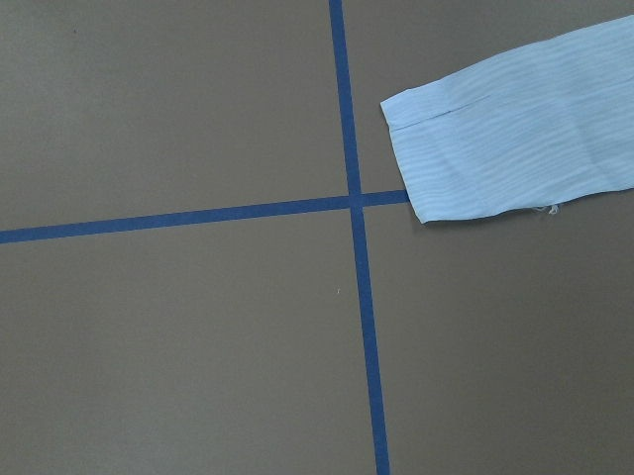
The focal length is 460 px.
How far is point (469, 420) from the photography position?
342 millimetres

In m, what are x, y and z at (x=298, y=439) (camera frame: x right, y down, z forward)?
(-0.014, 0.151, 0.347)

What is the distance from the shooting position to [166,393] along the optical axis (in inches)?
13.91

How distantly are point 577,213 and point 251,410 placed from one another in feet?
0.936

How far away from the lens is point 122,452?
1.161 feet

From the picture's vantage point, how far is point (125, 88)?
14.21 inches

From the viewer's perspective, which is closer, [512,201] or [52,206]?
[512,201]

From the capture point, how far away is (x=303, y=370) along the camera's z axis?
34.9 cm

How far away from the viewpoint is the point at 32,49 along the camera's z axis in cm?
36.6

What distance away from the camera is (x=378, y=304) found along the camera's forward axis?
0.347 meters

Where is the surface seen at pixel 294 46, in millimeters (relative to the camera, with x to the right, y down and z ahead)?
(-18, -150, 356)

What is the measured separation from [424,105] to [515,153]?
0.076 meters

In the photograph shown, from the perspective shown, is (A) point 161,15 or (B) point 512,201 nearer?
(B) point 512,201

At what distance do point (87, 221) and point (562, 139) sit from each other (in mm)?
366

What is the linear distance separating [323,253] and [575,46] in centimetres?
24.5

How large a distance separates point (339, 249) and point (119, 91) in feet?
0.696

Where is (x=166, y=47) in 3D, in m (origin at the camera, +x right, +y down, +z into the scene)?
(-0.118, -0.151, 0.360)

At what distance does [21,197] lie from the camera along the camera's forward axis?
362 millimetres

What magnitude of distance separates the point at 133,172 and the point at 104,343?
0.135m

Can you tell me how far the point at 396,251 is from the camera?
1.139ft
